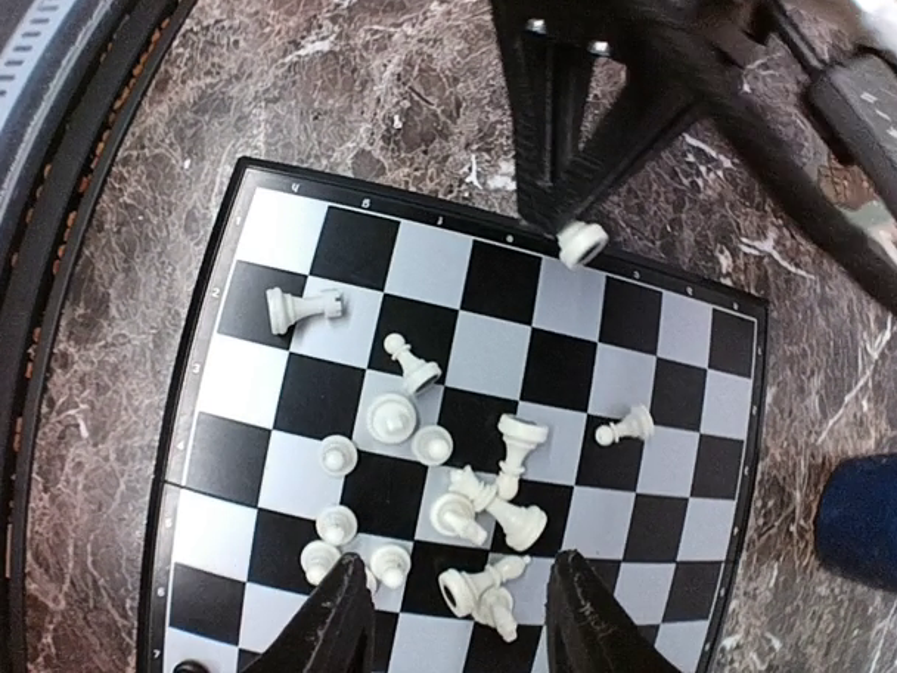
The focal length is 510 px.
| vertical fingertip jog to the dark blue mug in wrist frame (centimetres) | down 9 |
| distance from fingertips to the board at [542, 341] (centimetres) | 13 |
| gripper-frame offset to the small white plastic rook at [286, 310] (centimetres) | left 6, up 1, forward 10 |
